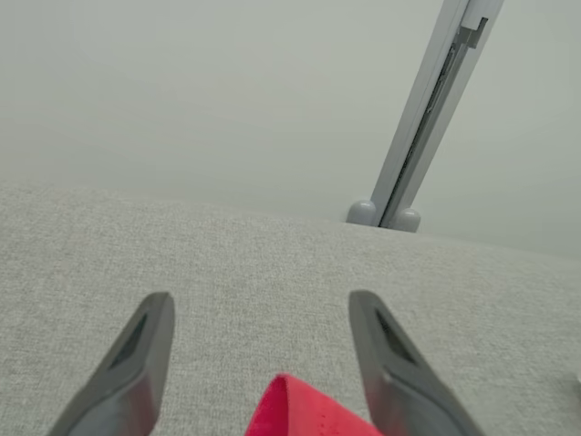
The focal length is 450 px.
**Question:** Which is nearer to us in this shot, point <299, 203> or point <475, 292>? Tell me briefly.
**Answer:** Point <475, 292> is closer to the camera.

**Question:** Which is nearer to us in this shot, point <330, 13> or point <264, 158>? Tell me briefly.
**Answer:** Point <330, 13> is closer to the camera.

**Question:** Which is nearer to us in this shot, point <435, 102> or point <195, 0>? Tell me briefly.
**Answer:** Point <195, 0> is closer to the camera.

